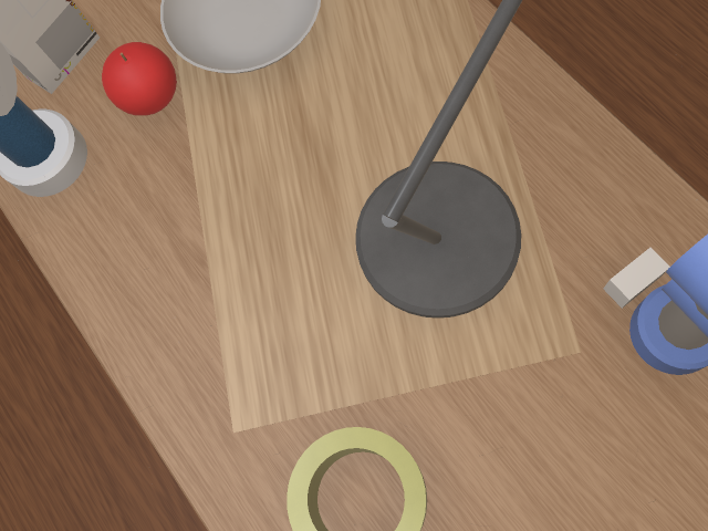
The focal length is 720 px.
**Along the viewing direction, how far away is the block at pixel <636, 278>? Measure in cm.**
About 60.4 centimeters.

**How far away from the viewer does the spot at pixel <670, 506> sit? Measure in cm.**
About 57.1 centimeters.

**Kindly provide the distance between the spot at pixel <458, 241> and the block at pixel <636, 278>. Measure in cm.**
About 15.3 centimeters.

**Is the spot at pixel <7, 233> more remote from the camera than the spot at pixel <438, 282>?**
Yes.

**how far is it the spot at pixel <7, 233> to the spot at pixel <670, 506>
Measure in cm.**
About 160.3 centimeters.

